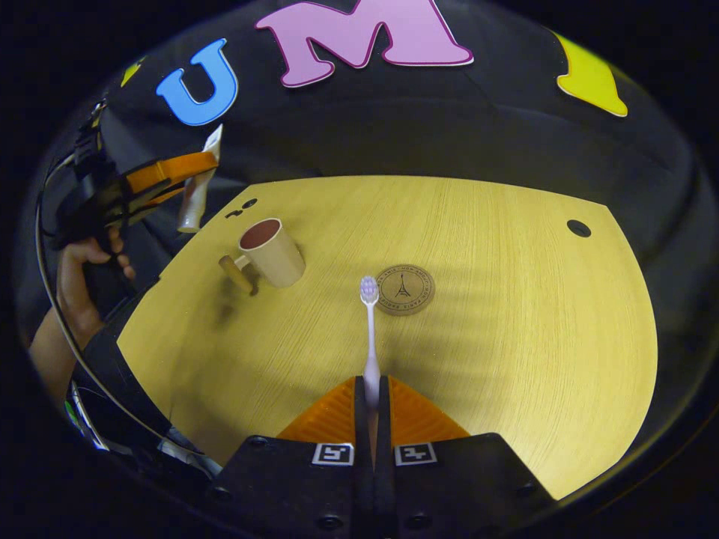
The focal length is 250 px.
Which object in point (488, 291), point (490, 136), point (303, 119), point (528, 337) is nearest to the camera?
point (528, 337)

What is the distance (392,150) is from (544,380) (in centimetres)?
55.8

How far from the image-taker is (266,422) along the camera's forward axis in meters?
0.239

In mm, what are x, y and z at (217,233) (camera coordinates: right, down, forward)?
(-395, -117, 581)

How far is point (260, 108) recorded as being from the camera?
417mm

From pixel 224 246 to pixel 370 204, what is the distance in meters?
0.377

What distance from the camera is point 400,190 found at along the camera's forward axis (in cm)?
52.5

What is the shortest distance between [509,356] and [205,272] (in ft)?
2.069

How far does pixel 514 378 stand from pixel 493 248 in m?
0.236

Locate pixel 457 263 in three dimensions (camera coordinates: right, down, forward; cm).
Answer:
(15.2, -1.2, 35.3)

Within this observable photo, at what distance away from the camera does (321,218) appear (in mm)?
512

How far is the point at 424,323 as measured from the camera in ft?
0.981

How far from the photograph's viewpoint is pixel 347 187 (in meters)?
0.570

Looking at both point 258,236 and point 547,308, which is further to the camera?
point 258,236

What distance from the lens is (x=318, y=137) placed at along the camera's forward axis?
1.615 feet

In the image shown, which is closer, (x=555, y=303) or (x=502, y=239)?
(x=555, y=303)

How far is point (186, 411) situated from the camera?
0.264 m

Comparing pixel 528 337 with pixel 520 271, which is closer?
pixel 528 337

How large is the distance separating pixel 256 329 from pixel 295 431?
30.9 centimetres

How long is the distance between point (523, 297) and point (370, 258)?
254mm

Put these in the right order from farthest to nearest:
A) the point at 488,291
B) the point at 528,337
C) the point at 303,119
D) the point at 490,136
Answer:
the point at 303,119, the point at 490,136, the point at 488,291, the point at 528,337

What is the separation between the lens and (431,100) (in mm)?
328

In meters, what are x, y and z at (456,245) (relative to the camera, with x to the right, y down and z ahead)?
(0.162, -0.045, 0.378)
